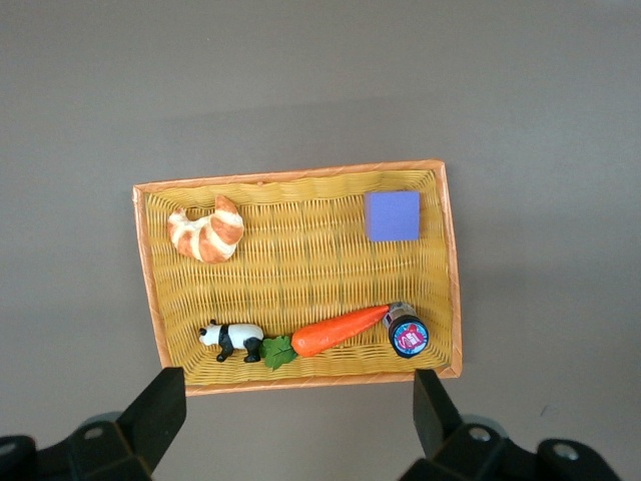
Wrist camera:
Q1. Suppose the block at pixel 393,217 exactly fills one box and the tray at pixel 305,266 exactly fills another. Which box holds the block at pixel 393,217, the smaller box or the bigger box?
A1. the smaller box

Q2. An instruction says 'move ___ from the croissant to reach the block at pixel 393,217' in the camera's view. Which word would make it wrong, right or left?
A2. left

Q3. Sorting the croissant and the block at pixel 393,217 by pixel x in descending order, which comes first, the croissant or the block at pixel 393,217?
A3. the block

